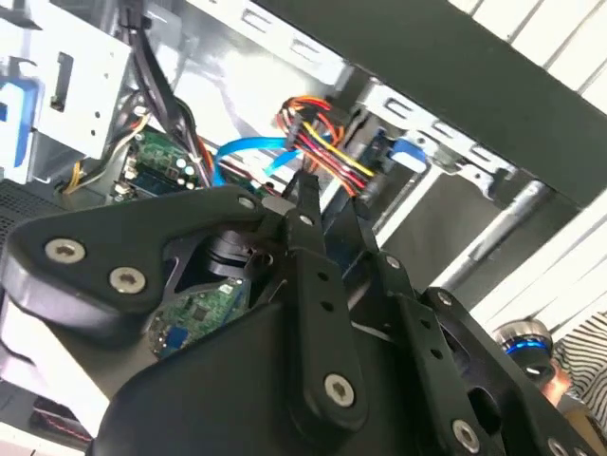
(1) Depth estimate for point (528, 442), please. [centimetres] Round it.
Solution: 8 centimetres
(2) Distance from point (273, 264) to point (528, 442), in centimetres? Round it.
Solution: 7 centimetres
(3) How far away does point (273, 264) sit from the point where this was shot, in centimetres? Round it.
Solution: 11 centimetres
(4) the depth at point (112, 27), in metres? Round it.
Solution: 0.20 metres
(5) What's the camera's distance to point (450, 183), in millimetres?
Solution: 291 millimetres
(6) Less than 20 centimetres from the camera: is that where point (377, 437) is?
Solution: yes
